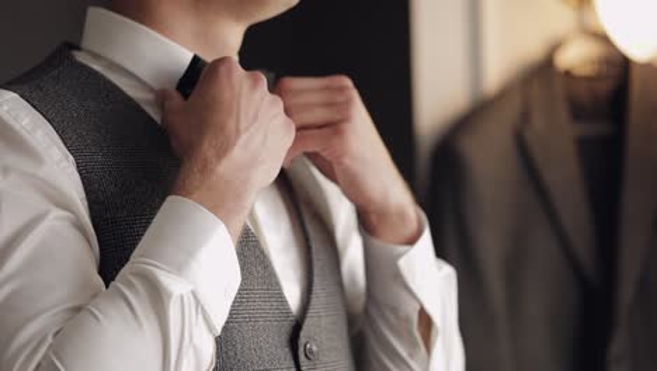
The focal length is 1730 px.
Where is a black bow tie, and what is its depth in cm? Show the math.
Pixel: (197, 73)
Edge pixels: (180, 77), (275, 75)
Size in pixels = √((275 - 180)² + (77 - 75)²) = 95 px
True size ≈ 9.5 cm
Distance = focal length × true size / size in pixels = 1730 × 9.5 / 95 = 173.0 cm
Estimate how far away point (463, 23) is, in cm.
245.5
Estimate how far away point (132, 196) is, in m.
1.603
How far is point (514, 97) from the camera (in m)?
2.460
